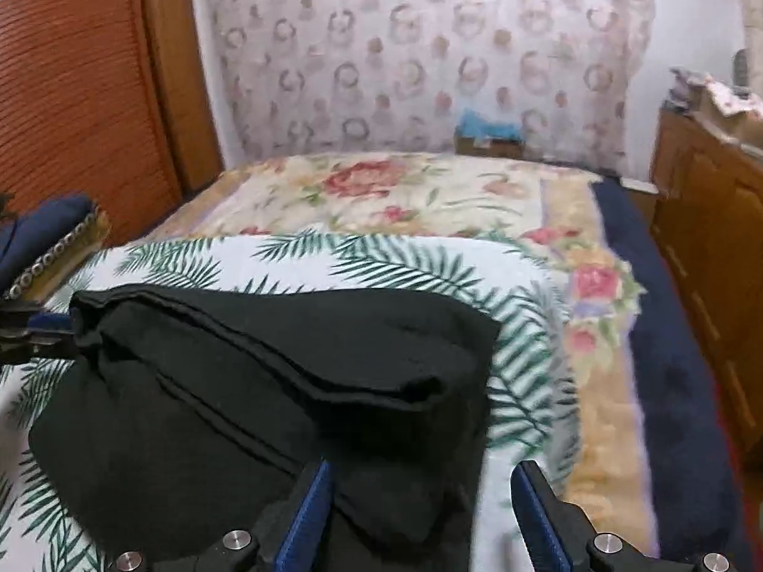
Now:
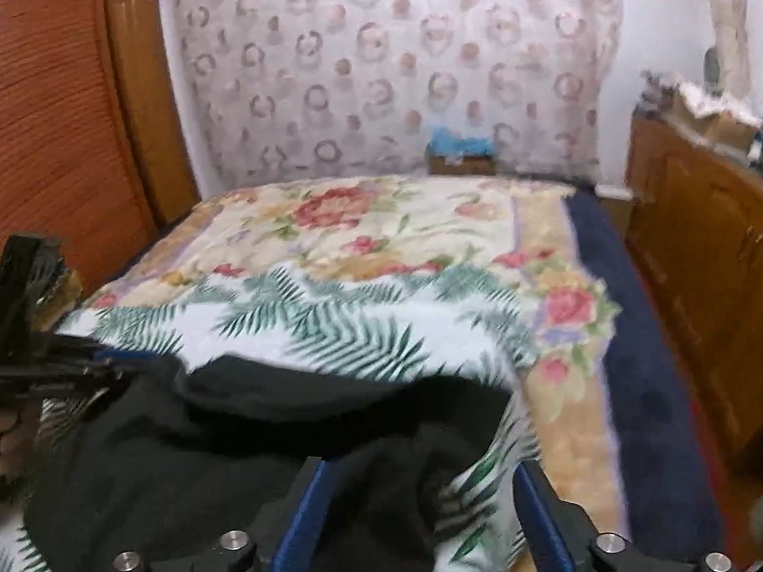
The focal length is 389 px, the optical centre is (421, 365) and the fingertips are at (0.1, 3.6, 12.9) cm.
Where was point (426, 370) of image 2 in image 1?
[476, 293]
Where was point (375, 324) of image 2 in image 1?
[425, 252]
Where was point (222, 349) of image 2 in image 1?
[264, 270]
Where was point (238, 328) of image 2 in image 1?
[281, 253]
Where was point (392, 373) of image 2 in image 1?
[445, 292]
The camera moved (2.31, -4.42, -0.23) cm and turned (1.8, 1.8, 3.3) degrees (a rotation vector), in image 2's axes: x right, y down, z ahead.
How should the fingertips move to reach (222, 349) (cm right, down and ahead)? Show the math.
Same point in image 1: (264, 270)
Lens distortion: too large to triangulate
Estimated depth ≈ 27.9 cm
Right of the camera ≈ -15.8 cm
Down from the camera ≈ -1.3 cm
Offset = (right, down, depth) - fingertips = (-15.8, -1.3, 27.9) - (0.1, 3.6, 12.9) = (-15.9, -4.9, 15.0) cm
Would closing now pinch that exact spot? no
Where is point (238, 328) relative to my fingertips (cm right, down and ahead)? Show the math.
Same point in image 1: (281, 253)
Lens distortion: too large to triangulate
Estimated depth ≈ 29.6 cm
Right of the camera ≈ -15.1 cm
Down from the camera ≈ -3.0 cm
Offset = (right, down, depth) - fingertips = (-15.1, -3.0, 29.6) - (0.1, 3.6, 12.9) = (-15.2, -6.6, 16.7) cm
Would closing now pinch that exact spot? no
